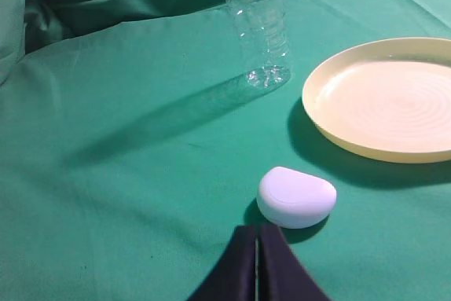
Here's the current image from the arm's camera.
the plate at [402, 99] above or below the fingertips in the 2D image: above
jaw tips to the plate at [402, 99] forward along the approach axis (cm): 26
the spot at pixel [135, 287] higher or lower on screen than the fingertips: lower
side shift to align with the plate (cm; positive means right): 14
